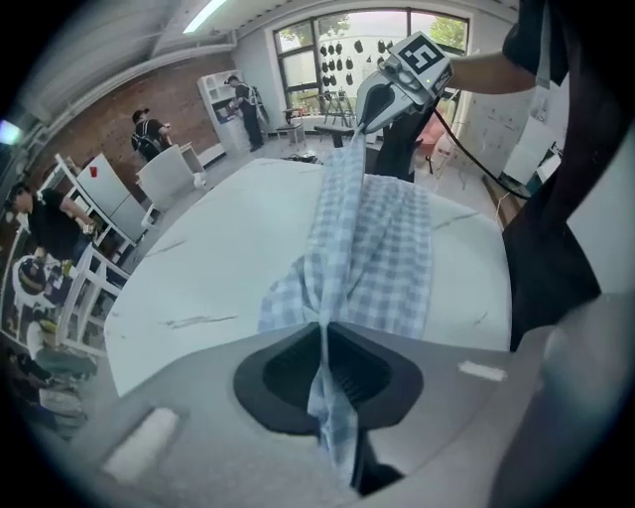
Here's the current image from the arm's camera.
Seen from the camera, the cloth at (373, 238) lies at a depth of 20.8 cm.
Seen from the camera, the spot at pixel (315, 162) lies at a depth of 187.1 cm.
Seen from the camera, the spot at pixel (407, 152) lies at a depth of 62.8 cm.
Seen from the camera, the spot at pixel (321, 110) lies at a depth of 251.5 cm.
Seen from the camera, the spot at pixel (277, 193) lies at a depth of 30.6 cm.
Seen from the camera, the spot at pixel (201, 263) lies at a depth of 22.0 cm.
